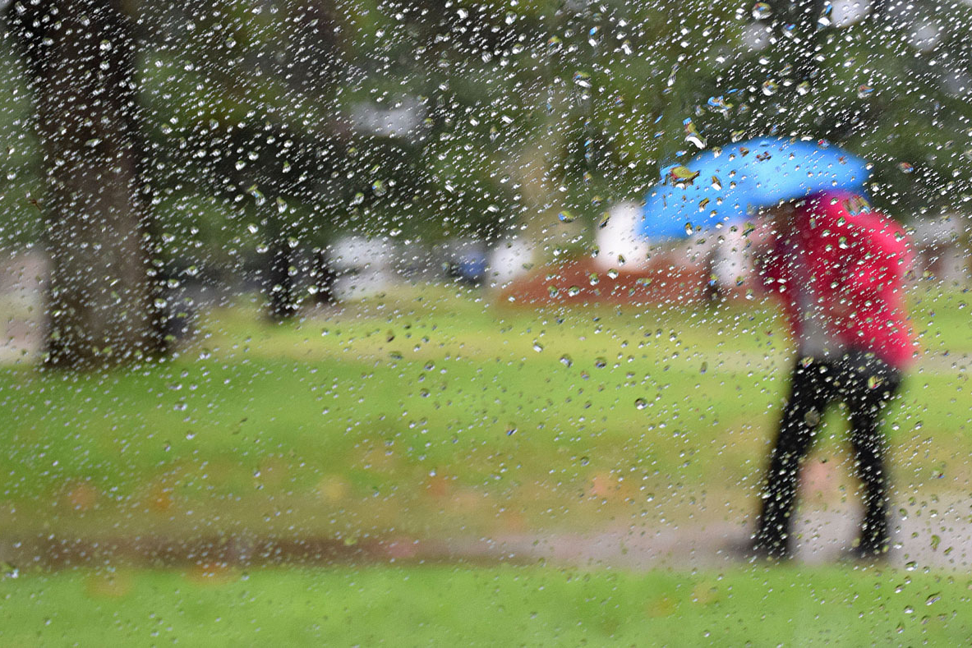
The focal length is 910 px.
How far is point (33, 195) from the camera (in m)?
3.66
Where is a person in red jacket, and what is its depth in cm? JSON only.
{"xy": [836, 347], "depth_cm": 400.0}
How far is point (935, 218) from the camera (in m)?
3.96
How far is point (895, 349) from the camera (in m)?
4.02
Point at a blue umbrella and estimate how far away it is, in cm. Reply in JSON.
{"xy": [743, 184], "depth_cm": 387.3}
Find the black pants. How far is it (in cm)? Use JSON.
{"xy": [801, 435], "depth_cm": 400.9}
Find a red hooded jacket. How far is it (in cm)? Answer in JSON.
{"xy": [845, 275], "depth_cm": 399.0}
